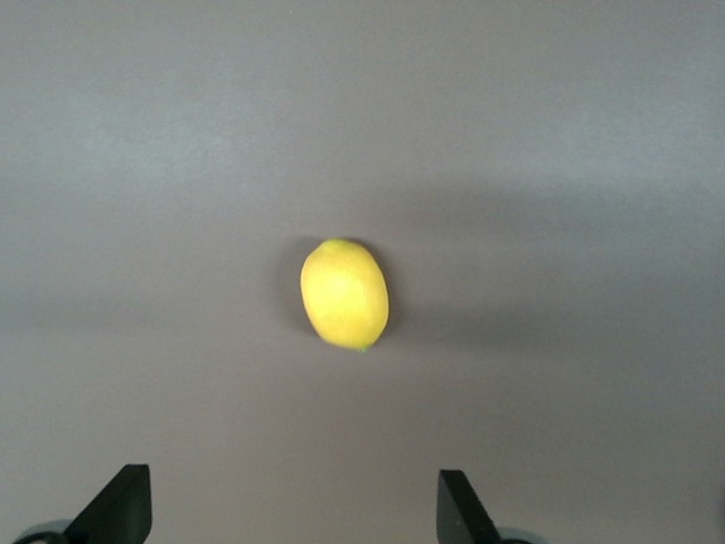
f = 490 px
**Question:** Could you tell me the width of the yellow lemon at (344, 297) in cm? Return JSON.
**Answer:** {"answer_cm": 6.1}

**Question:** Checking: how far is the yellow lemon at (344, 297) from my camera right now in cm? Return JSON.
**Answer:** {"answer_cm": 33.9}

